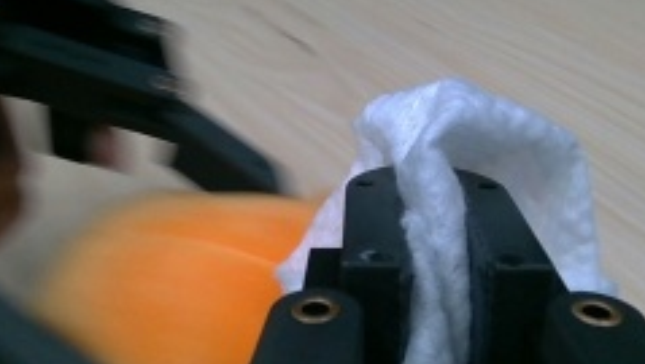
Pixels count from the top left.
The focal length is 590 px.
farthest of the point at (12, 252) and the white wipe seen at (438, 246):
The point at (12, 252).
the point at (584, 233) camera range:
10.7cm.
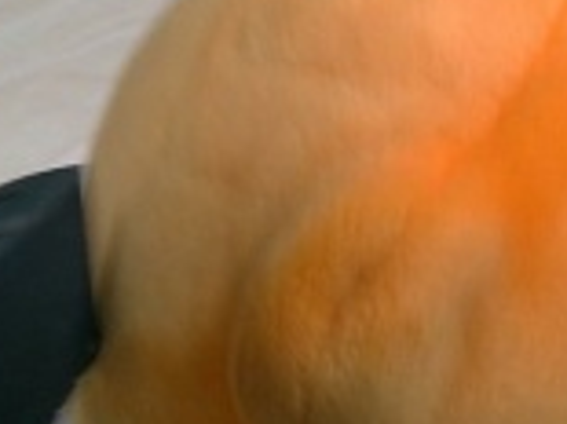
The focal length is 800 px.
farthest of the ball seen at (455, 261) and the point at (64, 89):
The point at (64, 89).
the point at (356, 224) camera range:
7.1cm.
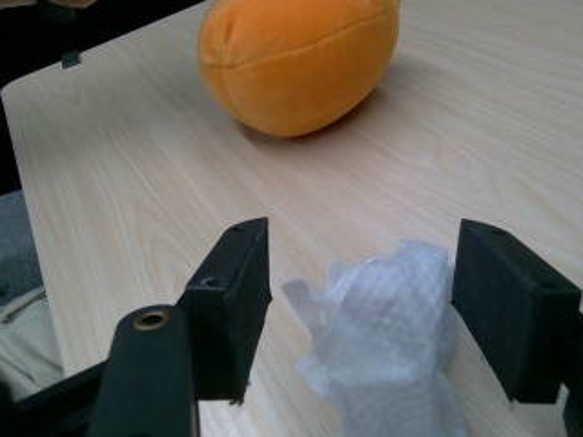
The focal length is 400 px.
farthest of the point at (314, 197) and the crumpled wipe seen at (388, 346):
The point at (314, 197).
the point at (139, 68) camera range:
45.1cm.
